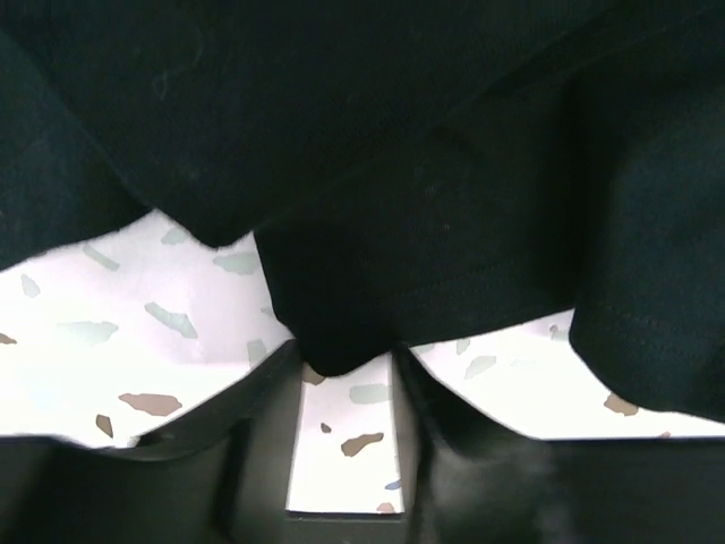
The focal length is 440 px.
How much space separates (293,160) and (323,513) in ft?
0.608

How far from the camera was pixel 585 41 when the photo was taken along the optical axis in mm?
100

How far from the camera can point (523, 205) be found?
0.126 metres

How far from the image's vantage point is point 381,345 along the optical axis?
14.5cm

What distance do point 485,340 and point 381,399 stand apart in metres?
0.044

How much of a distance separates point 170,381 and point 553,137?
142mm

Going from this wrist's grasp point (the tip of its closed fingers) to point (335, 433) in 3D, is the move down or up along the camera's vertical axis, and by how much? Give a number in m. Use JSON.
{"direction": "down", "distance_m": 0.037}

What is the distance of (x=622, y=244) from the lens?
0.107 m

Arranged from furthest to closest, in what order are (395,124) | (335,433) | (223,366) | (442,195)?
(335,433), (223,366), (442,195), (395,124)

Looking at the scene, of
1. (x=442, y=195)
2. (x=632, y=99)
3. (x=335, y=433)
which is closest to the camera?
(x=632, y=99)

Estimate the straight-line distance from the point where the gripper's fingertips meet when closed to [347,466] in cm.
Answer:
6.5

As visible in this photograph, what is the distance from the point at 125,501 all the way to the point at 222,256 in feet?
0.305

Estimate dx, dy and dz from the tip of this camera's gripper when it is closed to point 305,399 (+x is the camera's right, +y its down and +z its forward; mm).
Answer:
(-15, 21, 13)

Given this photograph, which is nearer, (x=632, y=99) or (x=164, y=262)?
(x=632, y=99)

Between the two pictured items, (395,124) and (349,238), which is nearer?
(395,124)

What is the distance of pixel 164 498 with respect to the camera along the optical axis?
48 millimetres

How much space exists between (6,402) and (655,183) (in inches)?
8.17

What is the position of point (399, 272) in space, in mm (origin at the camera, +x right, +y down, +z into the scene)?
(9, -1, 132)

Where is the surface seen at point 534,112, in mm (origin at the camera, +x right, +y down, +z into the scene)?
(42, -42, 112)

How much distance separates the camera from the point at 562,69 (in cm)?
10.5

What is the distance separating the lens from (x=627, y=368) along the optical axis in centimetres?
11.5

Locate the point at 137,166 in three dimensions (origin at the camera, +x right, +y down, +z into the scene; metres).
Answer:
(-0.032, -0.015, 0.061)

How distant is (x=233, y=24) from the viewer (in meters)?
0.054

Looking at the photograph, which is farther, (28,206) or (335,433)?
(335,433)

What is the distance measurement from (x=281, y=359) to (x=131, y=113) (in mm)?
75

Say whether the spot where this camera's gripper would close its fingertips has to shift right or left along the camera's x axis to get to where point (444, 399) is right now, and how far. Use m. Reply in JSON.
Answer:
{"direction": "right", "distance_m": 0.024}

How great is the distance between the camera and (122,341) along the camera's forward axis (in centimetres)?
14.1
